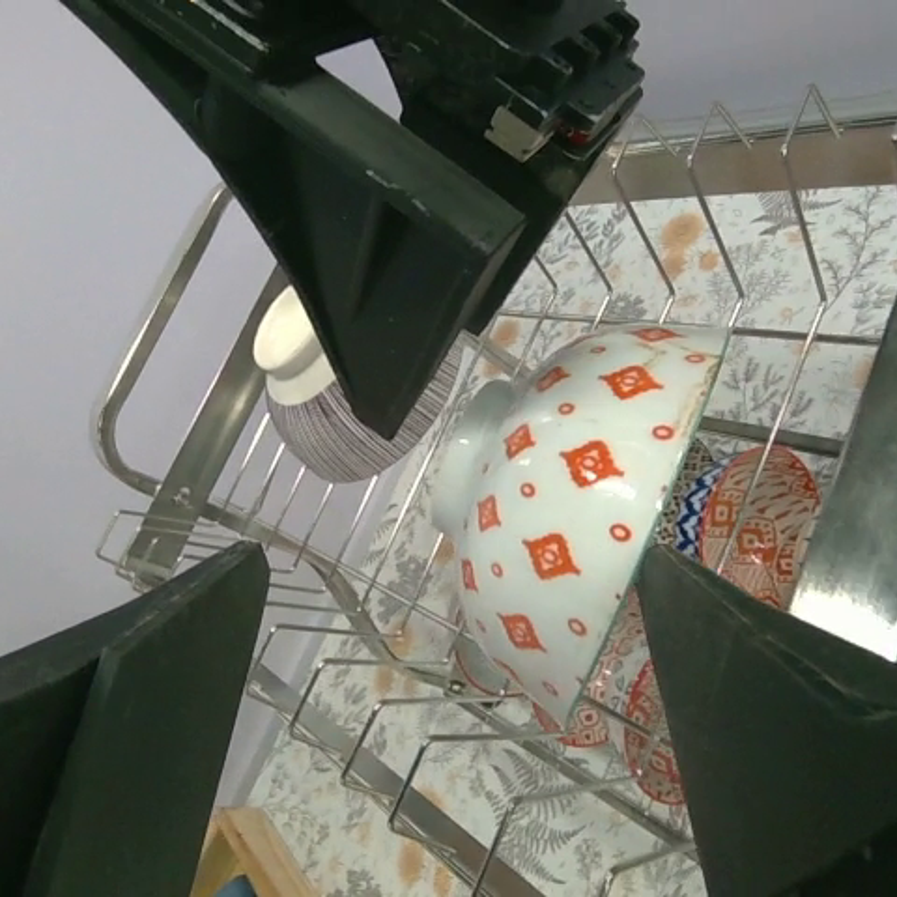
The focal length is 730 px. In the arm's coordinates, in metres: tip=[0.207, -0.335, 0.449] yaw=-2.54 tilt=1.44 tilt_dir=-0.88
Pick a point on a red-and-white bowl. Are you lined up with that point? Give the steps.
Red-and-white bowl: pixel (567, 505)
Spot straight below the gripper: (863, 777)
Error right in the picture ≈ 0.020 m (measured in the arm's xy plane; from this camera angle, the point appears left of the landing spot)
Error up in the picture ≈ 0.011 m
Picture right, in the arm's axes = (cos(yaw), sin(yaw)) = (cos(-2.54), sin(-2.54)) = (-0.824, -0.566)
Picture up, in the arm's axes = (-sin(yaw), cos(yaw)) = (0.566, -0.824)
Move = error right × picture right + error up × picture up = 0.020 × (-0.824, -0.566) + 0.011 × (0.566, -0.824) = (-0.010, -0.020) m
New position = tip + move = (0.207, -0.335) + (-0.010, -0.020) = (0.197, -0.355) m
Length of the move = √((-0.010)² + (-0.020)²) = 0.022 m
Lined up (within 0.02 m)? 0.022 ≥ 0.02, so no
